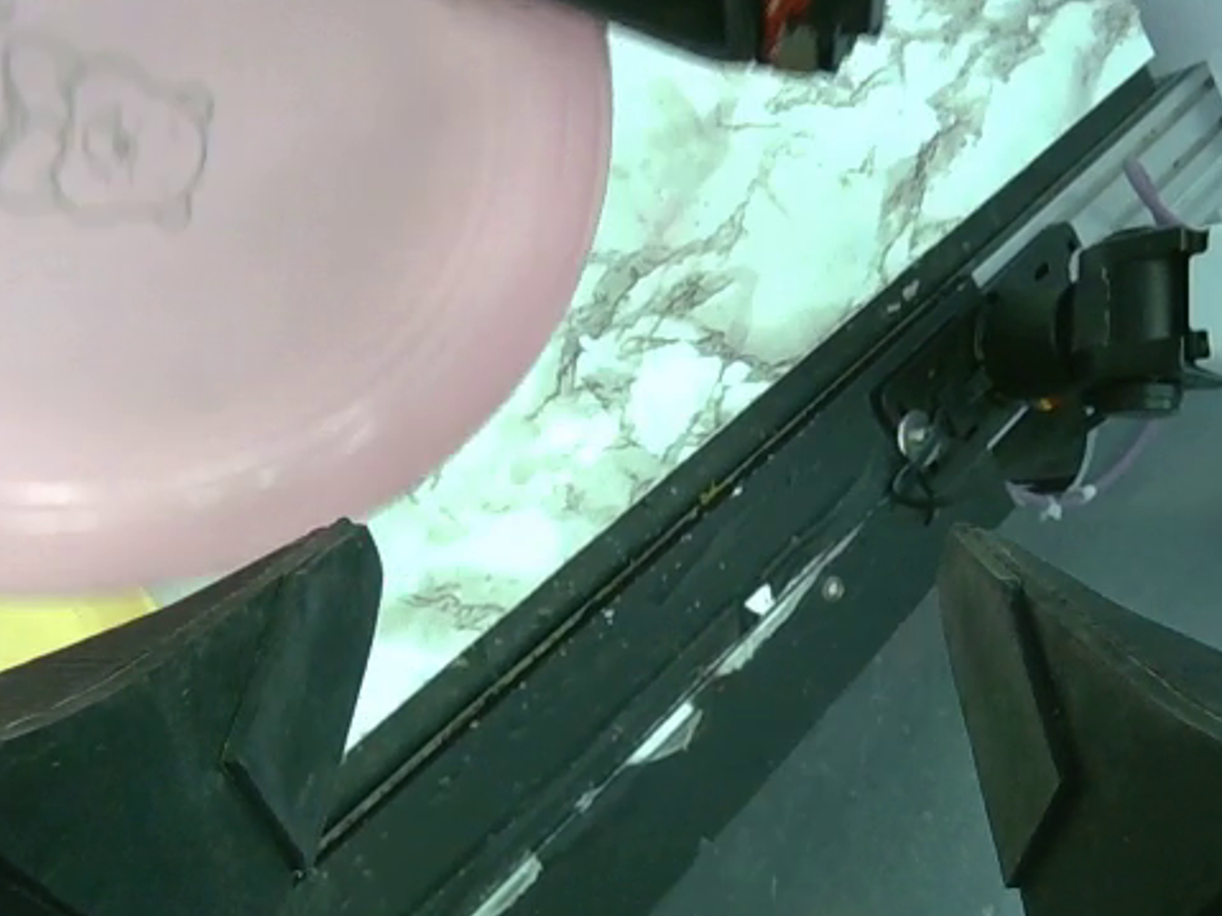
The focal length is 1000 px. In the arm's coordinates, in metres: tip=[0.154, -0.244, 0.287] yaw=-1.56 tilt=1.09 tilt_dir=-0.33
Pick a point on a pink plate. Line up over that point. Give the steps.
Pink plate: at (243, 195)
Spot straight below the gripper: (296, 544)
Offset right in the picture ≈ -0.047 m
Offset up in the picture ≈ 0.076 m
Picture right, in the arm's axes = (cos(yaw), sin(yaw)) = (cos(-1.56), sin(-1.56)) = (0.011, -1.000)
Picture up, in the arm's axes = (-sin(yaw), cos(yaw)) = (1.000, 0.011)
Move = offset right * picture right + offset up * picture up = -0.047 * (0.011, -1.000) + 0.076 * (1.000, 0.011) = (0.075, 0.048) m
Goal = tip + move = (0.154, -0.244) + (0.075, 0.048) = (0.229, -0.196) m
Length of the move = sqrt(0.075^2 + 0.048^2) = 0.089 m
Lined up to begin with (within 0.02 m)? 0.089 >= 0.02, so no
